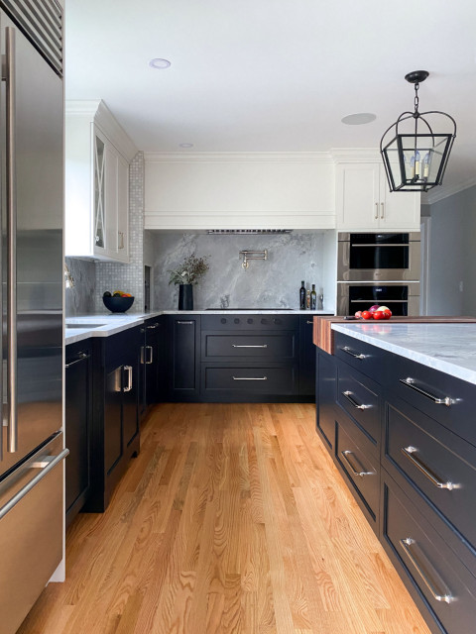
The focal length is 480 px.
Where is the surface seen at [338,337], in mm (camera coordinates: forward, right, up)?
(2699, 564, -114)

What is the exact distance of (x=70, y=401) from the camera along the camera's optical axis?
1922mm

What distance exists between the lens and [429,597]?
4.59 feet

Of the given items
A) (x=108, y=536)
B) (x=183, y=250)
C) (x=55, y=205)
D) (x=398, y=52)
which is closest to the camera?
(x=55, y=205)

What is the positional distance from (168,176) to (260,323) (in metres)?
1.64

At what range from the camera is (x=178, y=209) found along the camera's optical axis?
180 inches

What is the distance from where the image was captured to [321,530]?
2.12m

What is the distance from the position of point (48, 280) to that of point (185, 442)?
6.98ft

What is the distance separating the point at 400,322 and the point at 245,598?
69.9 inches

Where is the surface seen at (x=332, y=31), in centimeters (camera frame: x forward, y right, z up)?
(249, 49, 148)

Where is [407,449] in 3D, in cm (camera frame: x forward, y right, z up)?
(159, 56, -44)

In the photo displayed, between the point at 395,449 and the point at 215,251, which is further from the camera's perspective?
the point at 215,251

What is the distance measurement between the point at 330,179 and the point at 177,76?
2010 millimetres

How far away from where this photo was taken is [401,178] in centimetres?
258

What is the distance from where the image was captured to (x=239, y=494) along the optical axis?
2467 mm

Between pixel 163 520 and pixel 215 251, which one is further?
pixel 215 251

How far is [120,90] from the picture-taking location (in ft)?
10.5

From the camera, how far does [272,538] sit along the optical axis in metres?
2.04

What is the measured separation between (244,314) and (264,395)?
80 centimetres

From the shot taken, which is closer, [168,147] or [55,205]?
[55,205]

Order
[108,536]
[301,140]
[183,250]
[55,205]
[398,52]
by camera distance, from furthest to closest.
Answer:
[183,250]
[301,140]
[398,52]
[108,536]
[55,205]

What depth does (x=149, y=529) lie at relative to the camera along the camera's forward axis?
210cm

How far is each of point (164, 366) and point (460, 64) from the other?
3229mm
